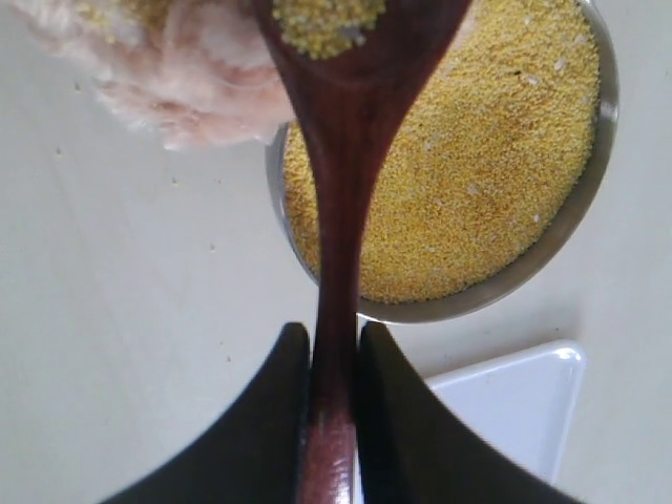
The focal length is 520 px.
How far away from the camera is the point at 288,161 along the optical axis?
18.9 centimetres

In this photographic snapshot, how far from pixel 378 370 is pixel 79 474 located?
0.874 ft

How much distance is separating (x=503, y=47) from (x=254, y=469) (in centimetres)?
19.5

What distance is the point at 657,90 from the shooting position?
0.330 m

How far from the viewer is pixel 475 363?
1.217 ft

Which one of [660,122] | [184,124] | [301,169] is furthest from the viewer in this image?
[660,122]

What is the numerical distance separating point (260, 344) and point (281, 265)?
5.1 cm

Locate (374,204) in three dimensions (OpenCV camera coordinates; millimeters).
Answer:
(18, -11, 221)

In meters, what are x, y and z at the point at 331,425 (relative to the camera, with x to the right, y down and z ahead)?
(0.000, 0.039, 0.104)

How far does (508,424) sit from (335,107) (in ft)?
1.273

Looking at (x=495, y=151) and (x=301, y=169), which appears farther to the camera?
(x=495, y=151)

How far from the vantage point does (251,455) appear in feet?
0.226

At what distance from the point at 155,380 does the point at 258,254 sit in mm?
89

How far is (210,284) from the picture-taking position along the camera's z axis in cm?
27.0

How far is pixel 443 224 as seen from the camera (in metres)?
0.238

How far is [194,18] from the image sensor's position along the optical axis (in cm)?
11.0

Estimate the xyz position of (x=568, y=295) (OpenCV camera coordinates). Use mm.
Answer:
(171, 48, 378)

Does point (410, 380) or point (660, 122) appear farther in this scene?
point (660, 122)

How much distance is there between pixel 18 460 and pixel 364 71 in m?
0.285

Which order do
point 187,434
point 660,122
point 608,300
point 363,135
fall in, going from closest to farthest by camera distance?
point 363,135 → point 187,434 → point 660,122 → point 608,300

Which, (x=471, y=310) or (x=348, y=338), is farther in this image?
(x=471, y=310)

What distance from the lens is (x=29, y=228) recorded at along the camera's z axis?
0.228 metres

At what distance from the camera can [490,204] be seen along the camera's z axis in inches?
9.49
